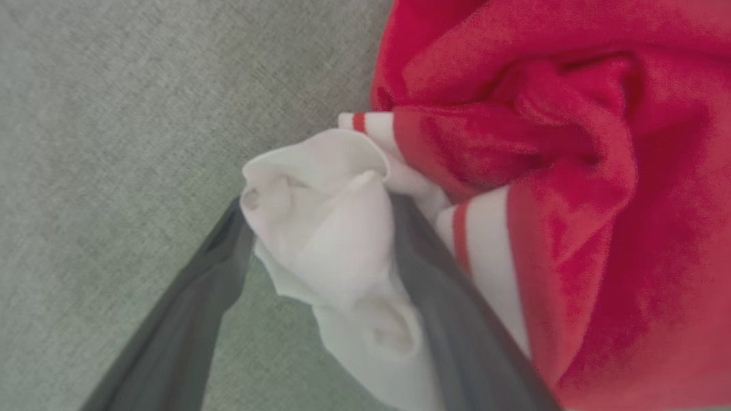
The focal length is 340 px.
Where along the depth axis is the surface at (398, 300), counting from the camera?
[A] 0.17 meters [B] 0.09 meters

B

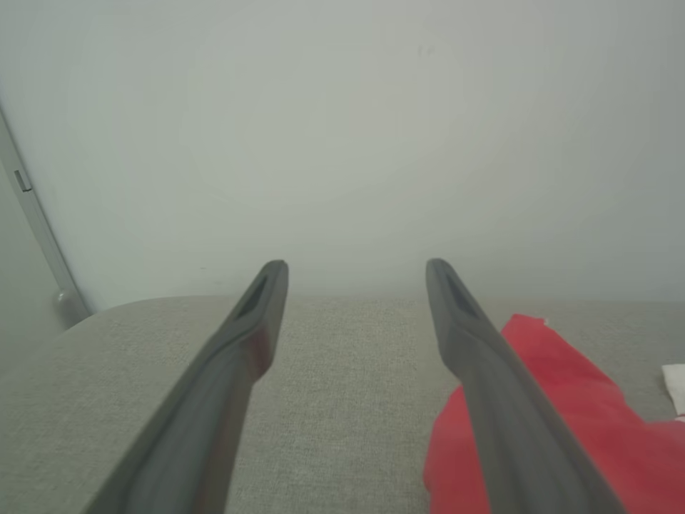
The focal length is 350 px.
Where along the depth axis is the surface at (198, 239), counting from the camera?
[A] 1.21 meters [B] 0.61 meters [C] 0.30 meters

B

